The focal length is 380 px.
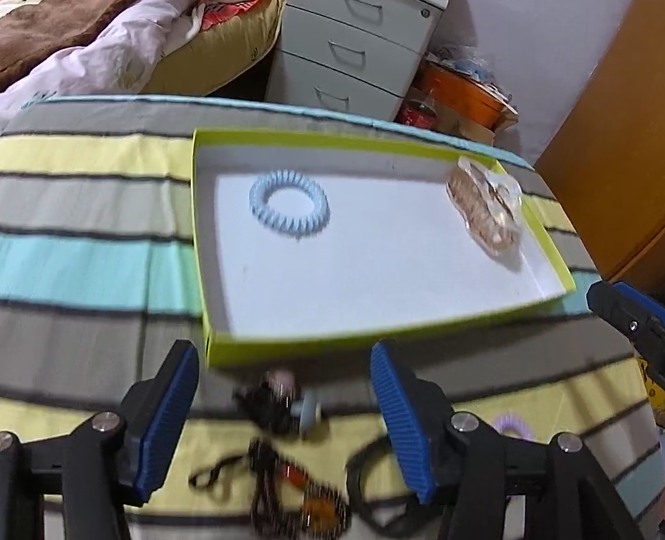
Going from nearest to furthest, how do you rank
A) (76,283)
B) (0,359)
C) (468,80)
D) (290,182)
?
(0,359) < (76,283) < (290,182) < (468,80)

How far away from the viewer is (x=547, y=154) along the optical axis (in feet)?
4.182

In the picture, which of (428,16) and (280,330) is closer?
(280,330)

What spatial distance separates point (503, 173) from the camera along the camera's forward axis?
0.325 metres

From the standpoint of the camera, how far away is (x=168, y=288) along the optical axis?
191mm

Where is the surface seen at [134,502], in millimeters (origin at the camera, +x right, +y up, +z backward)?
(-38, -49, -59)

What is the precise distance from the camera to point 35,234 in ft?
0.582

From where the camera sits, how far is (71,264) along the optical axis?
0.177 metres

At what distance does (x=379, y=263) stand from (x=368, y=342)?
0.224 ft

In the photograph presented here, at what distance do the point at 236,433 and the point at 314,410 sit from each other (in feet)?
0.127

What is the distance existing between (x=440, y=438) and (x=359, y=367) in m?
0.128

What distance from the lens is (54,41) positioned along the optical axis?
0.393 meters

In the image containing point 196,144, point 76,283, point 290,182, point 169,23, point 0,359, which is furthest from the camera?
point 169,23

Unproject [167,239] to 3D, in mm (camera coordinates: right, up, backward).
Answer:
(-97, 18, -208)

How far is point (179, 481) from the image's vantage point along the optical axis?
0.140 metres

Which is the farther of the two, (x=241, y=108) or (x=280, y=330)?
(x=241, y=108)

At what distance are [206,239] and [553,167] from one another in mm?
1382

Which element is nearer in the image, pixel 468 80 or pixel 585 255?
pixel 585 255

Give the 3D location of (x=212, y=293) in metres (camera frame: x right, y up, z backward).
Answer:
(-0.064, -0.013, -0.197)

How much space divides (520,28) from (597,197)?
2.193 feet

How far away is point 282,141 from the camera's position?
25.4 centimetres

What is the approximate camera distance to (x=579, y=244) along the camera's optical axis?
36.7 cm

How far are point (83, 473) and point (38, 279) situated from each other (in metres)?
0.164
